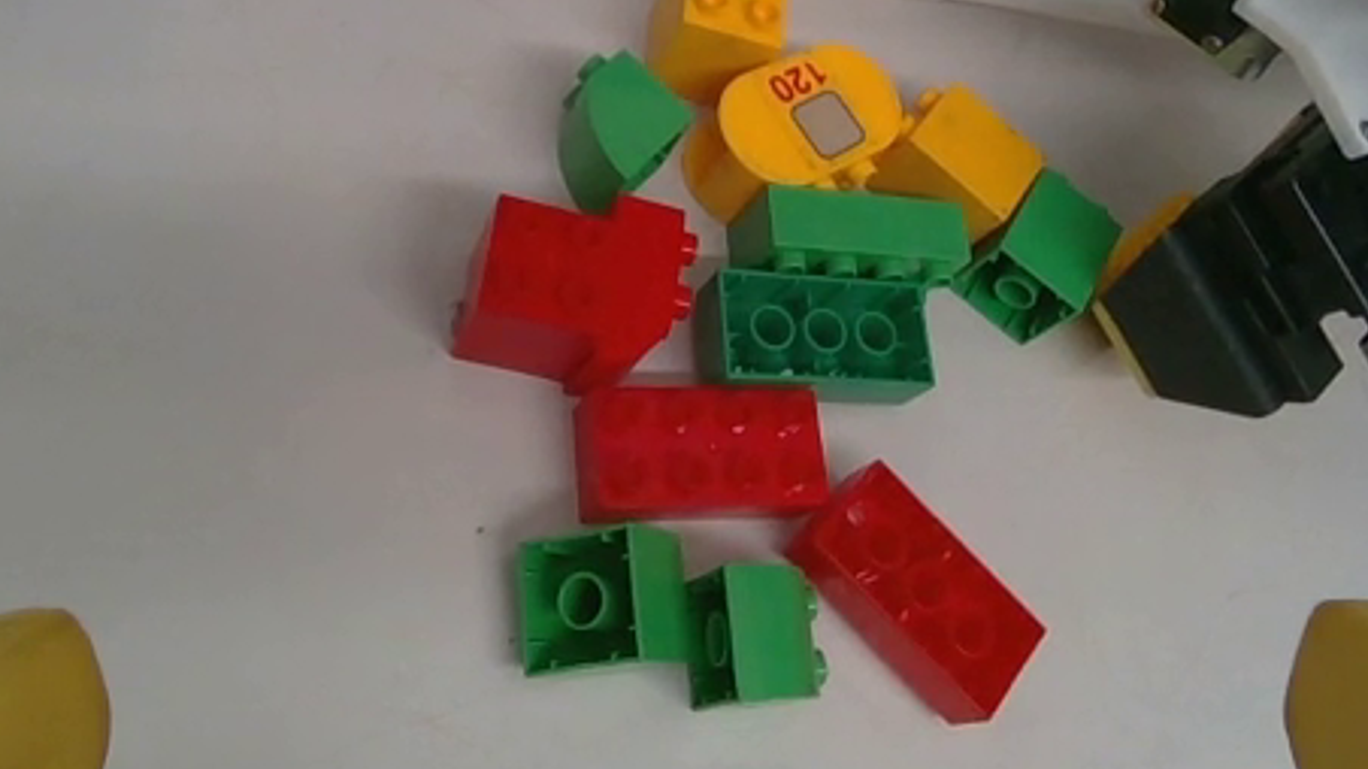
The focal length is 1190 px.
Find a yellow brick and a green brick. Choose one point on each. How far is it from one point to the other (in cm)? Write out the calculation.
Yellow brick: at (721, 1), depth ≈ 34.4 cm
Green brick: at (842, 340), depth ≈ 33.3 cm
Offset in the image plane ≈ 10.2 cm
Depth offset = 34.4 − 33.3 = 1.1 cm
Total distance = √(offset in the image plane² + depth offset²) = √(10.2² + 1.1²) = 10.3 cm
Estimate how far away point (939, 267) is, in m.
0.347
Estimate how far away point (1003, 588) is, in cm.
31.6
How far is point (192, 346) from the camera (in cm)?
29.4
